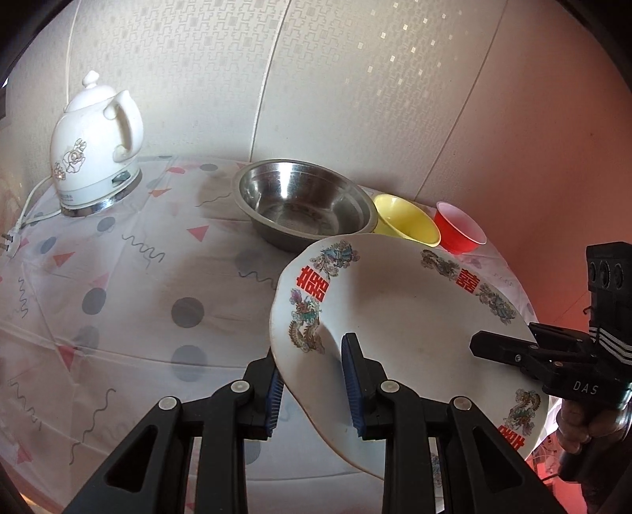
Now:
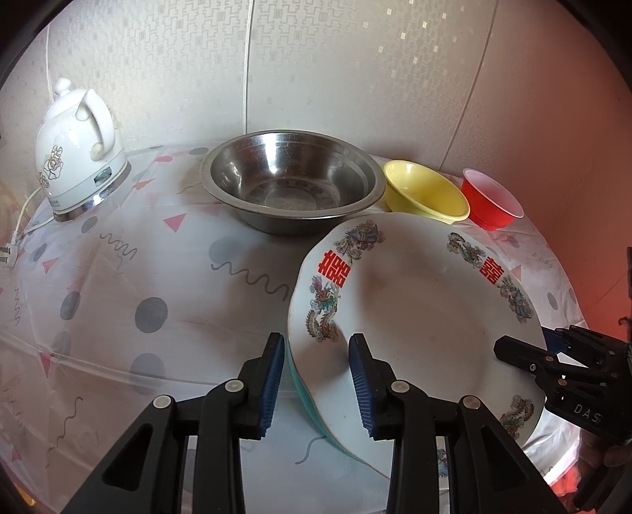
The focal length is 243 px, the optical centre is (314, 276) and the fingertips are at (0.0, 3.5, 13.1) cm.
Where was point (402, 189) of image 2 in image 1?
[386, 219]
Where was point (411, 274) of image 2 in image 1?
[390, 290]
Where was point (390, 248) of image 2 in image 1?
[368, 266]
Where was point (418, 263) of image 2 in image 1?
[396, 279]
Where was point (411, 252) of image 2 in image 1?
[388, 269]
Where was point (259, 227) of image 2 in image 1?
[276, 244]
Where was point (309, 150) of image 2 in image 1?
[317, 182]
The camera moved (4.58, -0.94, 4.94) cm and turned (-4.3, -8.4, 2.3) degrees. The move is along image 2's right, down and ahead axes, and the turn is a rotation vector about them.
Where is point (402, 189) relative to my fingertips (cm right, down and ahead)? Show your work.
Match in image 1: (386, 219)
Lens distortion: too large to triangulate
Depth ≈ 28.8 cm
Right of the camera ≈ 11.5 cm
Down from the camera ≈ -11.3 cm
From the fingertips = (right, down, depth) - fingertips = (11.5, -11.3, 28.8) - (0.0, 3.5, 13.1) = (11.5, -14.8, 15.7) cm
Between the fingers? no
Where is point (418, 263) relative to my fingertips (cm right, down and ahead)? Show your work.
Match in image 1: (396, 279)
Lens distortion: too large to triangulate
Depth ≈ 18.7 cm
Right of the camera ≈ 8.6 cm
Down from the camera ≈ -1.1 cm
From the fingertips = (right, down, depth) - fingertips = (8.6, -1.1, 18.7) - (0.0, 3.5, 13.1) = (8.6, -4.6, 5.6) cm
Between the fingers? no
